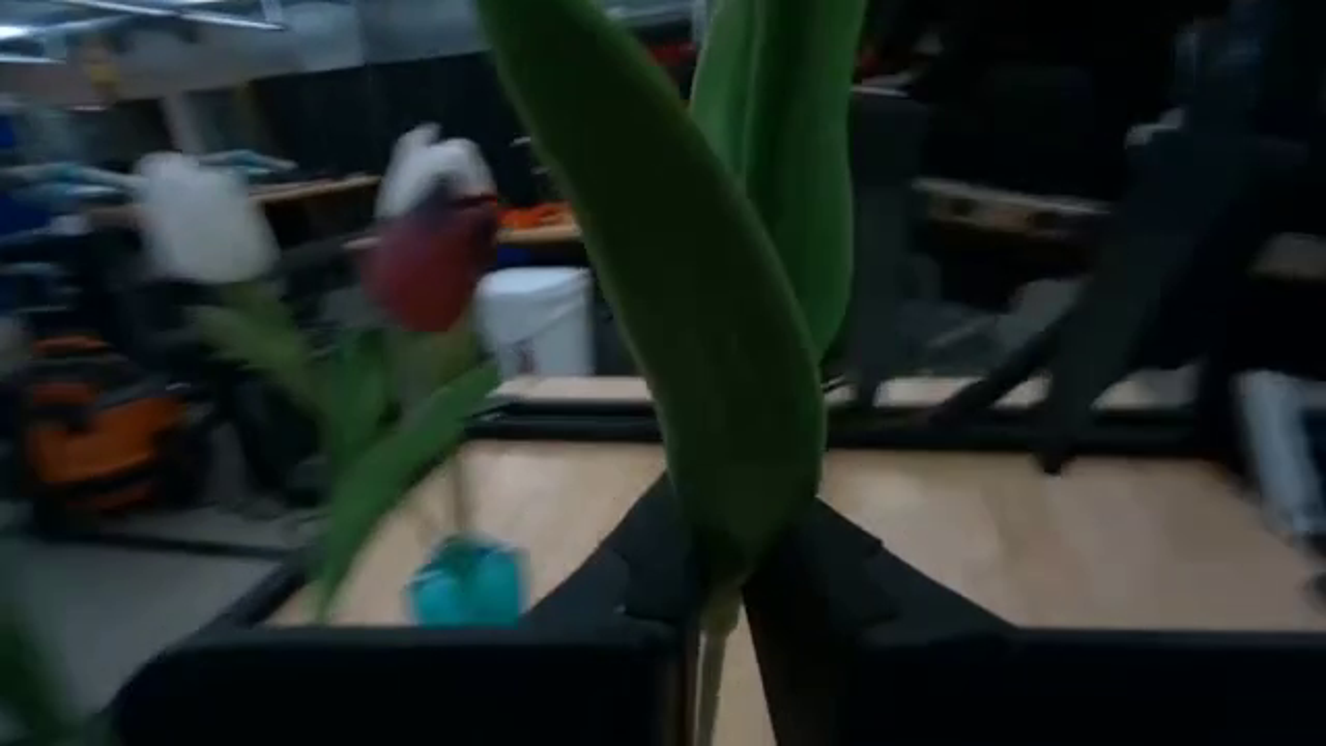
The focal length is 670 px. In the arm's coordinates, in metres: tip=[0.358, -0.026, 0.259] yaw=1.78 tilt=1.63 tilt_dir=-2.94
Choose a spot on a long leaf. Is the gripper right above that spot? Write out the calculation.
Long leaf: pixel (697, 291)
Going straight down, the gripper lands at: (729, 495)
Gap right in the image ≈ -0.004 m
Gap up in the image ≈ -0.021 m (as if seen from straight overhead; perspective puts the point's pixel above the landing spot)
Image right, in the arm's axes = (cos(yaw), sin(yaw)) = (cos(1.78), sin(1.78)) = (-0.208, 0.978)
Image up, in the arm's axes = (-sin(yaw), cos(yaw)) = (-0.978, -0.208)
Move = gap right × image right + gap up × image up = -0.004 × (-0.208, 0.978) + (-0.021) × (-0.978, -0.208) = (0.021, 0.000) m
Target = tip + move = (0.358, -0.026) + (0.021, 0.000) = (0.379, -0.026) m
Length of the move = √(0.021² + 0.000²) = 0.021 m
Lined up (within 0.02 m)? 0.021 ≥ 0.02, so no
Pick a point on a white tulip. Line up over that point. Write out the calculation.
White tulip: pixel (204, 224)
Going straight down, the gripper lands at: (729, 495)
Gap right in the image ≈ -0.177 m
Gap up in the image ≈ 0.149 m
Image right, in the arm's axes = (cos(yaw), sin(yaw)) = (cos(1.78), sin(1.78)) = (-0.208, 0.978)
Image up, in the arm's axes = (-sin(yaw), cos(yaw)) = (-0.978, -0.208)
Move = gap right × image right + gap up × image up = -0.177 × (-0.208, 0.978) + 0.149 × (-0.978, -0.208) = (-0.109, -0.204) m
Target = tip + move = (0.358, -0.026) + (-0.109, -0.204) = (0.249, -0.230) m
Length of the move = √((-0.109)² + (-0.204)²) = 0.231 m
Lined up before moving (within 0.02 m)? 0.231 ≥ 0.02, so no
